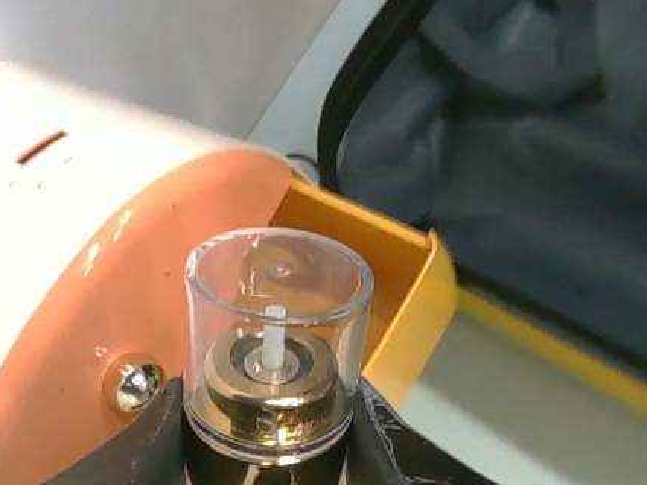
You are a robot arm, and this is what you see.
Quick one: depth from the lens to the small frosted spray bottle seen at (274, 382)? Maybe 0.108 m.
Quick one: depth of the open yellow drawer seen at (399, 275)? Maybe 0.260 m.
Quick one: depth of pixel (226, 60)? Maybe 0.449 m.
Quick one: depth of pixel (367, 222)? Maybe 0.254 m.
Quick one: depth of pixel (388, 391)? Maybe 0.265 m.
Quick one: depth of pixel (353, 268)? Maybe 0.121 m.
